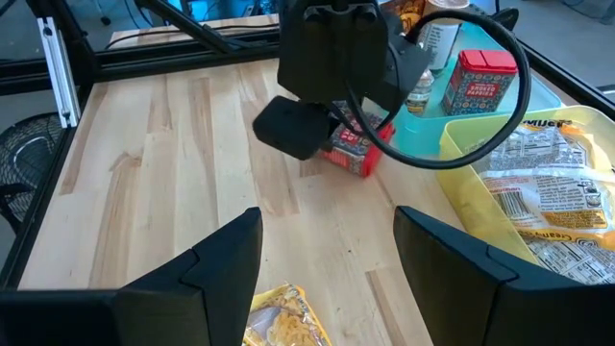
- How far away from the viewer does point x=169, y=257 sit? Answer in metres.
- That's 0.309 m.
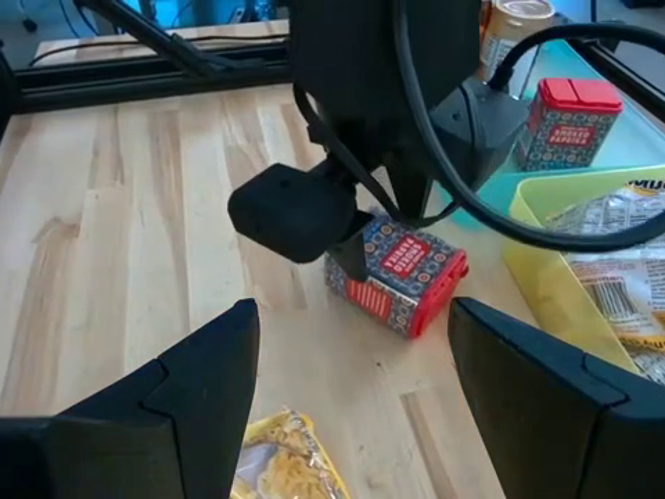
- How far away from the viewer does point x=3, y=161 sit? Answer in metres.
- That's 0.444 m.
